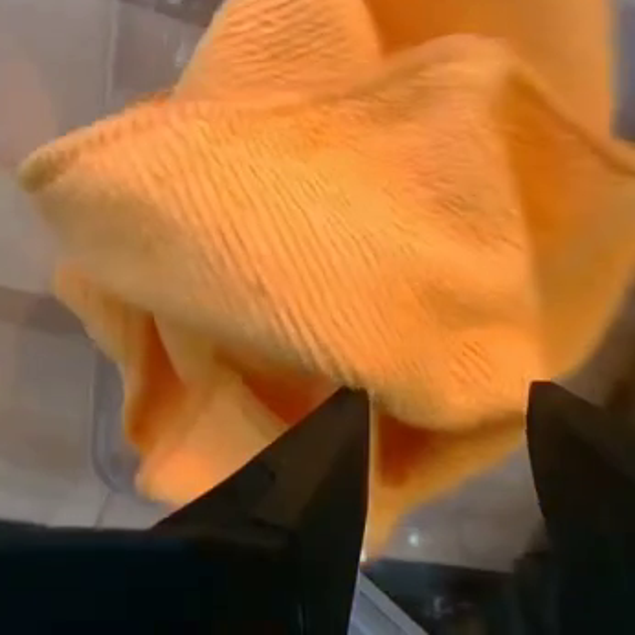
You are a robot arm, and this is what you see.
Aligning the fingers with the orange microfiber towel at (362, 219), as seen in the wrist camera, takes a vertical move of 3.2 cm up.
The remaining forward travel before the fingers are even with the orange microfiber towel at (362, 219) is 1.5 cm.
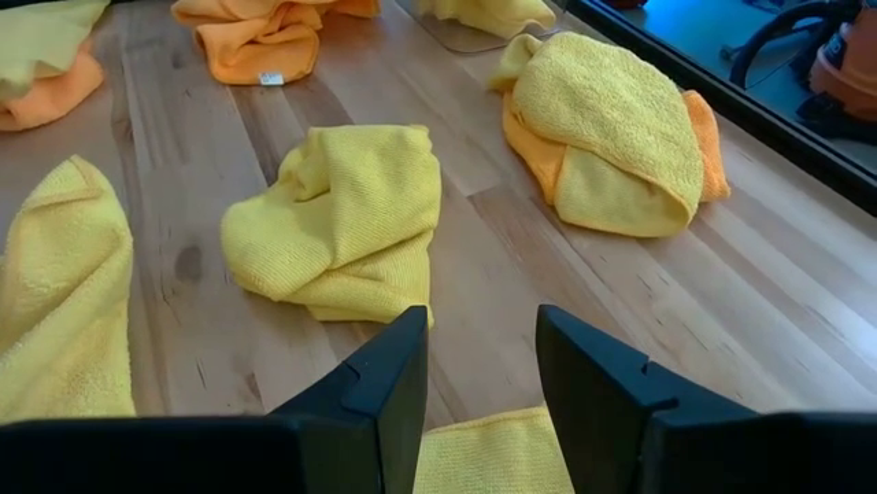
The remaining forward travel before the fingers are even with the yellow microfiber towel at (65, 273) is 11.3 cm.
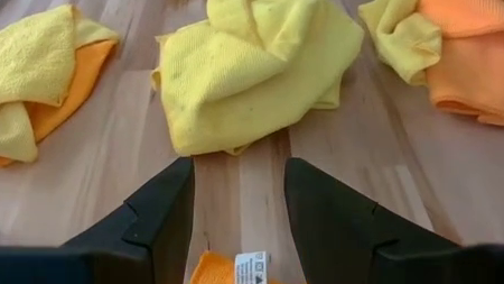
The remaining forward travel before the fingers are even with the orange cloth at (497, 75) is 19.3 cm.
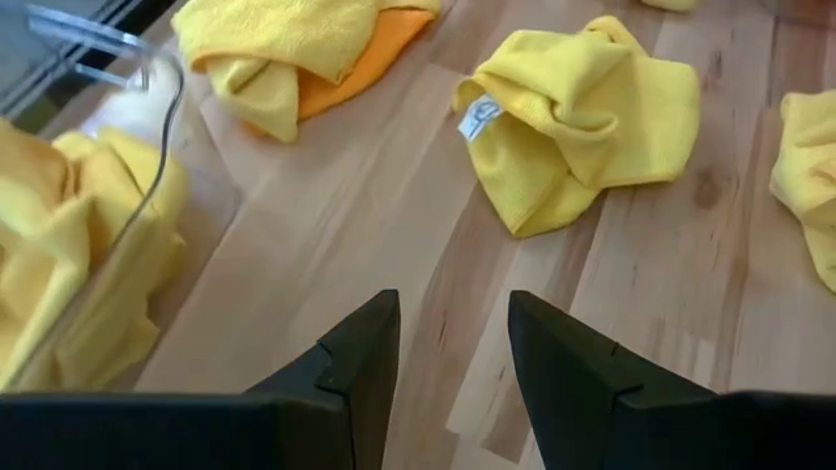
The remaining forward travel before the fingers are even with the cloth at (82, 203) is 8.9 cm.
